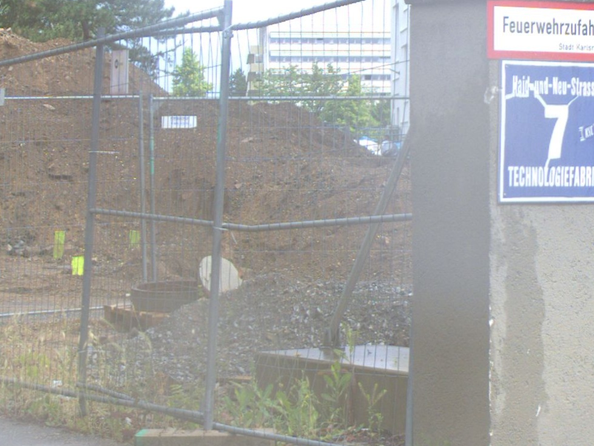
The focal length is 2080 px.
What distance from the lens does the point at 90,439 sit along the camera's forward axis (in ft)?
33.0

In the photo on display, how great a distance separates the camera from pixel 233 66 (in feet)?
30.9

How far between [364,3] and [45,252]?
20.3 meters

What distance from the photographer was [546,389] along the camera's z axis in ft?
24.1

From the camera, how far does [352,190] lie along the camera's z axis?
27.3m

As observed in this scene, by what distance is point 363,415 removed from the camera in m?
10.0

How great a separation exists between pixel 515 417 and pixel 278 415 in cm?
266

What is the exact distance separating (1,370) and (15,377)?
0.11m

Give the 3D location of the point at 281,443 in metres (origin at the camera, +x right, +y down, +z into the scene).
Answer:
(-0.07, 0.96, 9.04)

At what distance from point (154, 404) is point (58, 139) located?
71.4 ft

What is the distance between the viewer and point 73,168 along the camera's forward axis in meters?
30.7

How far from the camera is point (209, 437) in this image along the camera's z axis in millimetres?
9086

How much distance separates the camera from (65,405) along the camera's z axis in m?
10.9

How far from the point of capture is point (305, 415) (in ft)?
33.1

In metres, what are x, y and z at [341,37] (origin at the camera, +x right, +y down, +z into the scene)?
(0.18, -0.75, 8.47)

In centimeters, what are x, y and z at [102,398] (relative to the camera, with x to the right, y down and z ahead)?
(-98, 88, 1051)

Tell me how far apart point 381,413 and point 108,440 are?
4.31ft

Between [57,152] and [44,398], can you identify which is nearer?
[44,398]

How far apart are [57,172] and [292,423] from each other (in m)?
21.1
